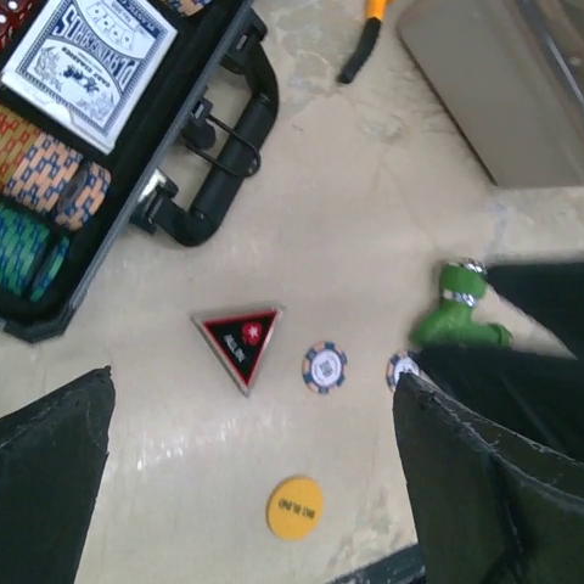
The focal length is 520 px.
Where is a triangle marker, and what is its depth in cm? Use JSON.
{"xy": [236, 329], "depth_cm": 36.6}
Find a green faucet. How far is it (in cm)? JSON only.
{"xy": [450, 327], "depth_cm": 44.2}
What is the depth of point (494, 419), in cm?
19.3
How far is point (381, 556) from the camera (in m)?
0.44
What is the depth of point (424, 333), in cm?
43.6
